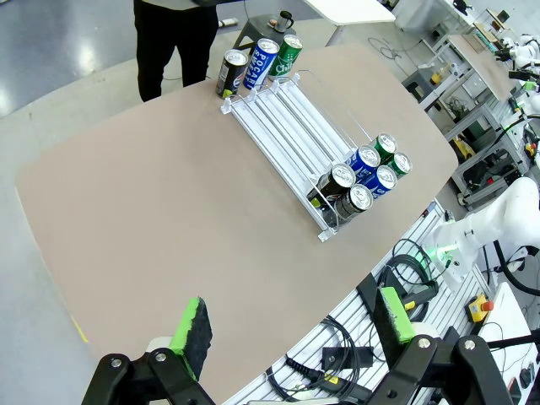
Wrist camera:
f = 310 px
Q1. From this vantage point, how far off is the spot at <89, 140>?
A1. 54.6 cm

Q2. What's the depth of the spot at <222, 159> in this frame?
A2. 63.2 cm

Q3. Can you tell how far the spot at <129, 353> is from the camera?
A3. 43.9 cm

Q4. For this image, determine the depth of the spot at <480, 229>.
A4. 77.9 cm

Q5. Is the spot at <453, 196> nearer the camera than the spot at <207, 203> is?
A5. no

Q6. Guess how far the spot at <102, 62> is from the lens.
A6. 163.9 cm

